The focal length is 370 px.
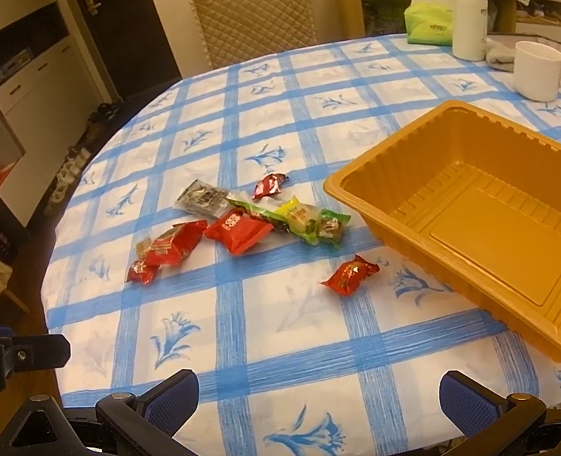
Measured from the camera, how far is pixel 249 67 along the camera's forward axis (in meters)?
0.765

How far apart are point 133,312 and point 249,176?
215 mm

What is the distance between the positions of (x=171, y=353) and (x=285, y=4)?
1.315 m

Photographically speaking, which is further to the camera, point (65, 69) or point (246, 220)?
point (65, 69)

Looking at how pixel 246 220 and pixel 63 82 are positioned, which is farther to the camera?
pixel 63 82

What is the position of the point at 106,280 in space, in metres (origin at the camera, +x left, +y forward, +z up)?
(0.208, 0.404, -0.055)

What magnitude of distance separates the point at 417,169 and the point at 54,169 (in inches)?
103.32

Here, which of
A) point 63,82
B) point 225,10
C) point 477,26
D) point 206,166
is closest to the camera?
point 206,166

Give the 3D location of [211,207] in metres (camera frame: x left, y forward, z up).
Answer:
(0.076, 0.408, 0.024)

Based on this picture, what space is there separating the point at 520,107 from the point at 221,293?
0.504 meters

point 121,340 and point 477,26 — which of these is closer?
point 121,340

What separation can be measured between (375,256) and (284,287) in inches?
3.45

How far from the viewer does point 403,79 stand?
1.897ft

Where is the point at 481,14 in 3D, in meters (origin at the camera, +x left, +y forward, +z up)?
(-0.349, 0.532, 0.414)

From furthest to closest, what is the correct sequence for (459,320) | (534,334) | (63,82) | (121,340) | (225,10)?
(63,82), (225,10), (121,340), (459,320), (534,334)

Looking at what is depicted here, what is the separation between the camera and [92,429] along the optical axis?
75 millimetres

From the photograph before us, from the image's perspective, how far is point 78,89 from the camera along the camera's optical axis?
2626mm

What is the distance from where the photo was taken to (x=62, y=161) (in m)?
2.379

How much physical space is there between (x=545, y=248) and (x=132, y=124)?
2.438ft

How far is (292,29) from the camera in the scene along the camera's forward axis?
4.187ft

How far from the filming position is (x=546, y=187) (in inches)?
12.37

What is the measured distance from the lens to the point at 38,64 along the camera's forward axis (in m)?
2.094

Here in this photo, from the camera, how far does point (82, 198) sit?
0.562 metres
